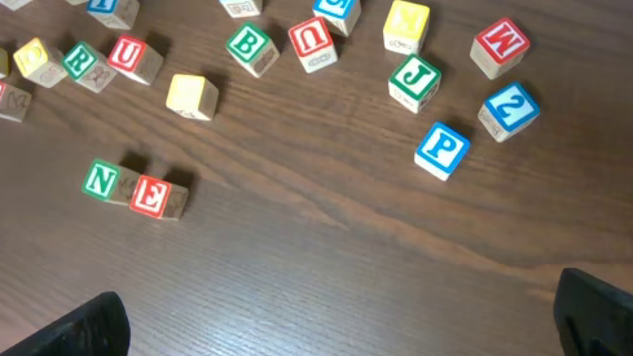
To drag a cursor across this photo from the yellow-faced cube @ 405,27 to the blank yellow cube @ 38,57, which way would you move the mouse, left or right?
Left.
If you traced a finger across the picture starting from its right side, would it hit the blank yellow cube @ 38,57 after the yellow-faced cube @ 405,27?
Yes.
